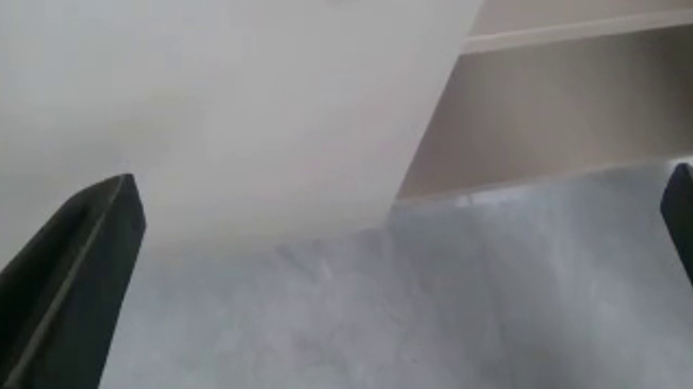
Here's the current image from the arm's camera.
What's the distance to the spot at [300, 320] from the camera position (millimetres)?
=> 761 mm.
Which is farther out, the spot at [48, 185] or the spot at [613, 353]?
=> The spot at [613, 353].
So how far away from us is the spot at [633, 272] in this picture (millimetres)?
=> 812 mm.
